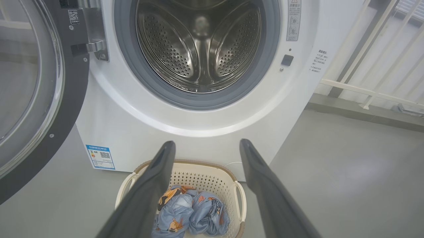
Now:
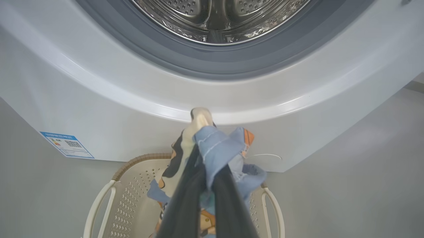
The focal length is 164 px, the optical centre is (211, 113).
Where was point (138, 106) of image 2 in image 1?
[155, 125]
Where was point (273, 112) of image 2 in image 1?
[233, 129]
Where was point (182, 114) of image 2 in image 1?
[180, 131]
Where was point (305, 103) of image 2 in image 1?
[250, 123]
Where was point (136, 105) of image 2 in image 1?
[154, 124]
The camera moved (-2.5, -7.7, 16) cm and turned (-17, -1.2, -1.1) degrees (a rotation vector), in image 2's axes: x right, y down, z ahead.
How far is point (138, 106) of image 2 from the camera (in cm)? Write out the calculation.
Match in image 1: (155, 125)
Lens distortion: small
Without the rotation = (155, 125) rotated by (17, 1.2, 1.1) degrees = (158, 75)
Shift in y = 75 − 106 = -31 px
Pixels from centre = 75 − 113 = -38 px
Depth = (focal length × move down − pixels from centre × move ahead) ÷ shift = (164 × (-7.7) − (-38) × 16) ÷ (-31) = (-1262.8 − (-608)) ÷ (-31) = -654.8 ÷ (-31) = 21.1 cm
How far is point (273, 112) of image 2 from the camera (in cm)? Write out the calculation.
Match in image 1: (233, 129)
Lens distortion: small
Without the rotation = (233, 129) rotated by (17, 1.2, 1.1) degrees = (237, 80)
Shift in x = 237 − 273 = -36 px
Pixels from centre = 237 − 211 = 26 px
Depth = (focal length × move right − pixels from centre × move ahead) ÷ shift = (164 × (-2.5) − 26 × 16) ÷ (-36) = (-410 − 416) ÷ (-36) = -826 ÷ (-36) = 22.9 cm
